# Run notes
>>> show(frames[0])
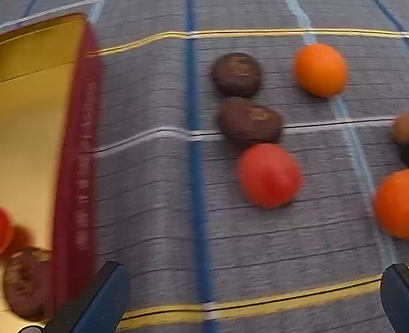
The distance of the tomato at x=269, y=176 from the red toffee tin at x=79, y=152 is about 10.6 cm.
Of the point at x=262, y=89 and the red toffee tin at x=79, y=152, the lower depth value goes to the red toffee tin at x=79, y=152.
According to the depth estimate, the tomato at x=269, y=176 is 16.4 cm from the camera.
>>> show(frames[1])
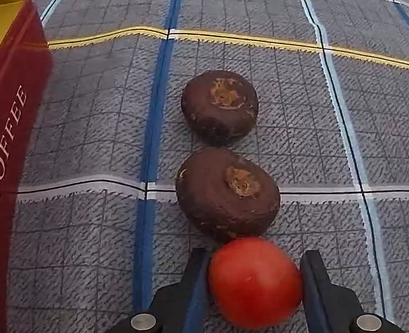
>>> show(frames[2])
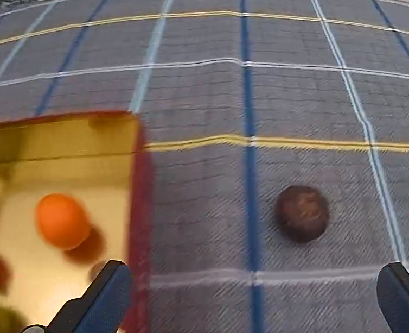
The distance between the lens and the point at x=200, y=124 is 27.8 cm.
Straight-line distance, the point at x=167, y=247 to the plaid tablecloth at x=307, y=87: 20.0 cm.
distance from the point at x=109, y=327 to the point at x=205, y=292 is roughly 11.1 cm
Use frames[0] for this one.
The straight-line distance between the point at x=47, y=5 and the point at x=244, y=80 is 29.5 cm.
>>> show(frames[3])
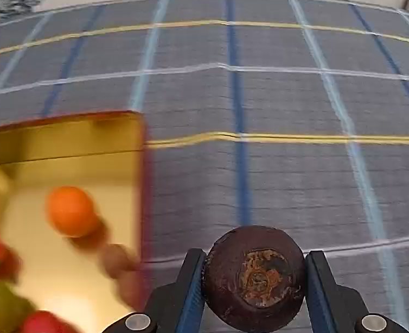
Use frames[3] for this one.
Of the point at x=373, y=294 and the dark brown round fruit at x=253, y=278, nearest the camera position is the dark brown round fruit at x=253, y=278.
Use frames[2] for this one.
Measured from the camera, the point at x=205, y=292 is 19.1 cm away.
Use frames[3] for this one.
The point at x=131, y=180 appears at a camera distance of 26.9 cm.
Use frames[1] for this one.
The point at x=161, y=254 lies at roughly 13.4 cm from the camera.
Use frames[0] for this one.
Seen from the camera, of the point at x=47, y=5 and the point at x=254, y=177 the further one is the point at x=47, y=5.
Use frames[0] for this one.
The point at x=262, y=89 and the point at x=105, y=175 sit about 12.5 cm from each other.
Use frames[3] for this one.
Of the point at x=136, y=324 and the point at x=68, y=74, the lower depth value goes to the point at x=136, y=324.
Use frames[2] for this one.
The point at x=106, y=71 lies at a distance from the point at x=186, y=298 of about 24.8 cm.
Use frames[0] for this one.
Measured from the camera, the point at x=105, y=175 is 20.7 cm away.
